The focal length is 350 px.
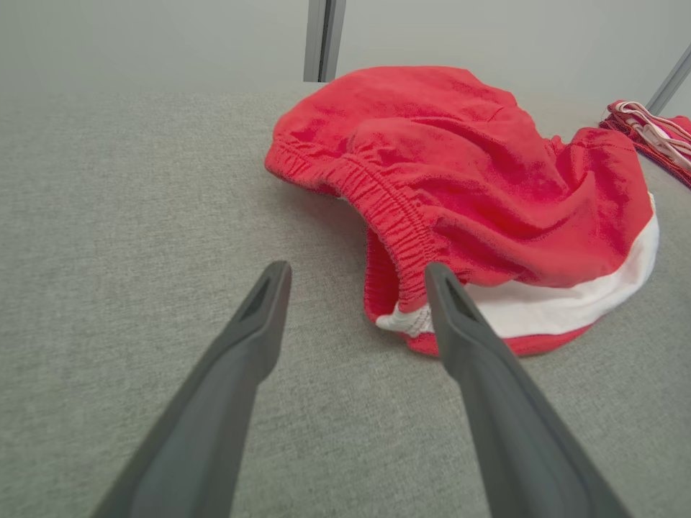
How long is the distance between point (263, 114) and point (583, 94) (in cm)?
98.0

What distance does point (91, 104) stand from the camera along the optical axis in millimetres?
282

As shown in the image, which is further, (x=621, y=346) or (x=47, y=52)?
(x=47, y=52)

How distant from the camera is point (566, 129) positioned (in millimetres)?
393

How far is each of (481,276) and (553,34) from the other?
884 millimetres

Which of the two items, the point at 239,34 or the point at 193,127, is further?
the point at 239,34

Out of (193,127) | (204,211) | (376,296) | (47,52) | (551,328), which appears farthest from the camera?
(47,52)

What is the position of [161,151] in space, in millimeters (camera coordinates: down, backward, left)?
(-73, -240, 123)

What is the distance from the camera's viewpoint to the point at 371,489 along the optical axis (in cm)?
13.2

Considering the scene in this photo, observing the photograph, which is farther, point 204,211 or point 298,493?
point 204,211

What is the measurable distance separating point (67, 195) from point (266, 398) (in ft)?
0.54

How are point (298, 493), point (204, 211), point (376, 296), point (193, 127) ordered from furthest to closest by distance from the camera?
point (193, 127) → point (204, 211) → point (376, 296) → point (298, 493)

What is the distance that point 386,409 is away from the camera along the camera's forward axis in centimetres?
15.1

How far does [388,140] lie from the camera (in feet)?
0.55

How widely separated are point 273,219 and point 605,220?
227mm

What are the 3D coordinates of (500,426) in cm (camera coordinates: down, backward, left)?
(2.9, -6.0, -2.7)

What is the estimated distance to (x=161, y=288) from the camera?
0.17m

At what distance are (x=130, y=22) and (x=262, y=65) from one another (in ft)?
0.67

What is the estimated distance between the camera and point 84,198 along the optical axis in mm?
201

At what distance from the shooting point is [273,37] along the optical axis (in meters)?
0.60

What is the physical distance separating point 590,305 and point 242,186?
0.22 m

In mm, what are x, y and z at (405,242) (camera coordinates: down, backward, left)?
(-6, -134, -23)

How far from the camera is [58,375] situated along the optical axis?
5.52 inches
